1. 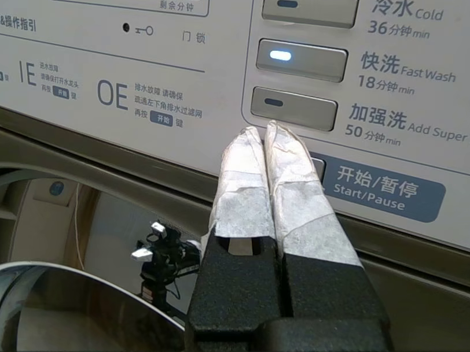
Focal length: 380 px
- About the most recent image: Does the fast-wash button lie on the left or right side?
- right
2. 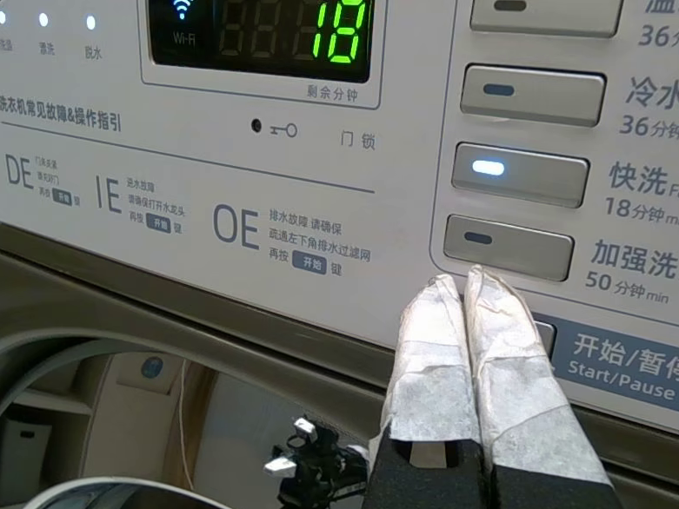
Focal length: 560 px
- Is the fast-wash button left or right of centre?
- right
